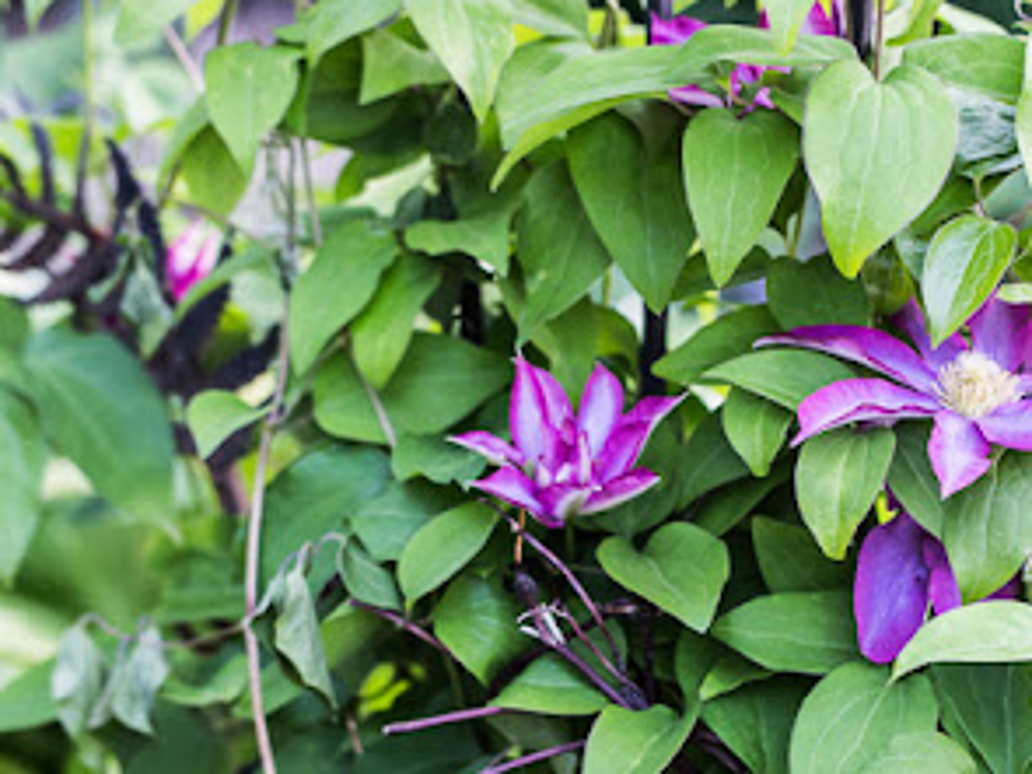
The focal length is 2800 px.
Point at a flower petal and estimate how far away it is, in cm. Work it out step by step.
Position in the image: (862, 351)
Edges: (757, 341), (935, 372)
Apparent size = √((935 - 757)² + (372 - 341)²) = 181 px
True size ≈ 6.7 cm
Distance from the camera = focal length × true size / apparent size = 2800 × 6.7 / 181 = 103.6 cm
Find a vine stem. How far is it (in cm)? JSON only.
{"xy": [264, 726], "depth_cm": 117.9}
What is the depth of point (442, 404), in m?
1.171
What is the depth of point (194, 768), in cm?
135.1
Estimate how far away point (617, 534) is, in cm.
112.1
